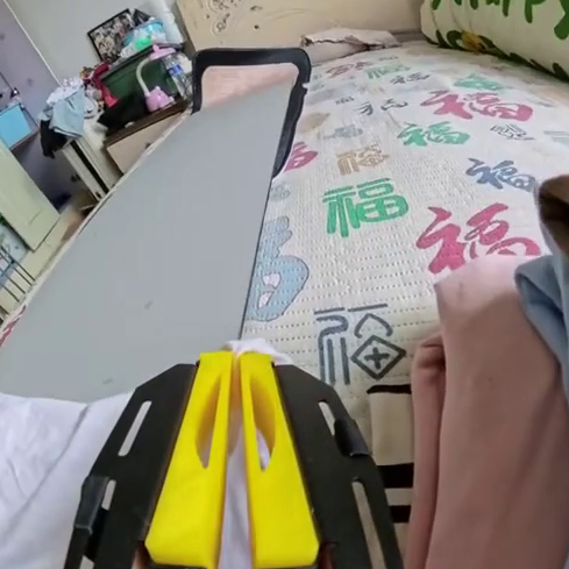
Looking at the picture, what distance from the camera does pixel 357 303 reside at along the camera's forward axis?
30.6 cm

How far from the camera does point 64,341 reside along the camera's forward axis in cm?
38.7

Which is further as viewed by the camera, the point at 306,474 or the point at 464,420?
the point at 464,420

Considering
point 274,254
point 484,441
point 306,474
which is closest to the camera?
point 306,474

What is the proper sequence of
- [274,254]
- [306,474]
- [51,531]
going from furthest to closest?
1. [274,254]
2. [51,531]
3. [306,474]

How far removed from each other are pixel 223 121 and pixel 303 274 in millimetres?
891

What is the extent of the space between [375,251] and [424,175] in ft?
0.581

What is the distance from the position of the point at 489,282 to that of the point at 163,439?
0.713 feet

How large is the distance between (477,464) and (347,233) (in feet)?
0.970

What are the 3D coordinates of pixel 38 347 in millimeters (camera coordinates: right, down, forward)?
(-372, 79, 402)

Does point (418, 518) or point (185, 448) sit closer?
point (185, 448)

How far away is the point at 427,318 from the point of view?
271mm

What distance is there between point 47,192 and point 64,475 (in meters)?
3.285

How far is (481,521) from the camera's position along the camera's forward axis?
112mm

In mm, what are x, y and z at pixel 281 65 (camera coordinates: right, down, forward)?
(15, -1054, 1430)

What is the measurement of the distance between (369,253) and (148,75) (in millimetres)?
2069

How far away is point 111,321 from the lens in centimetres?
38.3

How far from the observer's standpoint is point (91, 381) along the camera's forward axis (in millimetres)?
311

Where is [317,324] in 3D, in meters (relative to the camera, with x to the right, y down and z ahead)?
(0.030, 0.035, 0.301)

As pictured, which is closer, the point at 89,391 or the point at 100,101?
the point at 89,391

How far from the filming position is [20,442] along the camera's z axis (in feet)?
0.875

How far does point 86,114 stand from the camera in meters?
1.801

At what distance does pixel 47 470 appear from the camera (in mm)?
235
